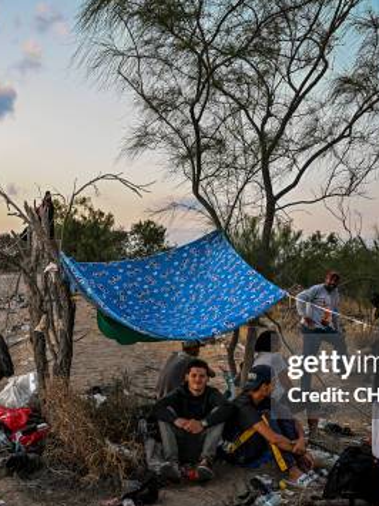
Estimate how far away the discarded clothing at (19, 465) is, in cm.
444.5
